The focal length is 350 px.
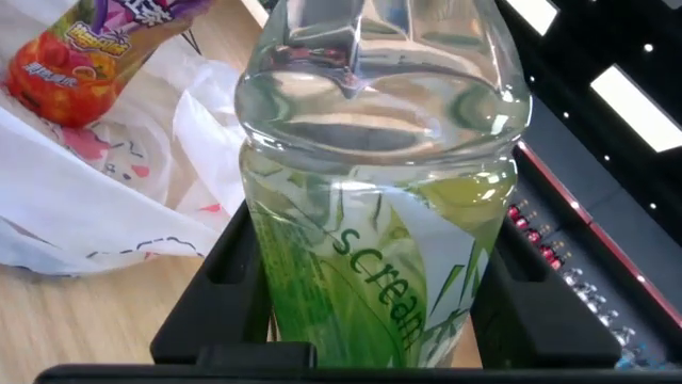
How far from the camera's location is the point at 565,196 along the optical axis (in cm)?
175.2

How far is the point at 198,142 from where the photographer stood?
0.27m

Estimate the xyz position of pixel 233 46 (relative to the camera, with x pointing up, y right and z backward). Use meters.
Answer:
(0.257, -0.192, -0.613)

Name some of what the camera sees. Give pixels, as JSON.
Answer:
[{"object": "water bottle", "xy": [372, 213]}]

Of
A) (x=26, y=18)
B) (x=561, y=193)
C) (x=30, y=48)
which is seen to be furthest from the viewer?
(x=561, y=193)

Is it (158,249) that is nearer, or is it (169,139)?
(158,249)

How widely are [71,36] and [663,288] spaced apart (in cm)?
240.4

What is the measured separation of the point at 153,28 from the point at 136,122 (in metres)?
0.11

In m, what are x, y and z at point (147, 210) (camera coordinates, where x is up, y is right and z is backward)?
(-0.011, -0.111, -0.198)

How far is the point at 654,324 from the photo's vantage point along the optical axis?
1.62 m

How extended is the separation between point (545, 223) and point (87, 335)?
6.583ft

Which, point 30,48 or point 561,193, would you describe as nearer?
point 30,48

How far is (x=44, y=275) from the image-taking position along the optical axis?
0.19 m

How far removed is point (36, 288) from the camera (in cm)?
18.4

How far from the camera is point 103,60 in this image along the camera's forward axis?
25.6 centimetres

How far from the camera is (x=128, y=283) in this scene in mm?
232

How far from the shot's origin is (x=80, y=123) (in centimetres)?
27.8
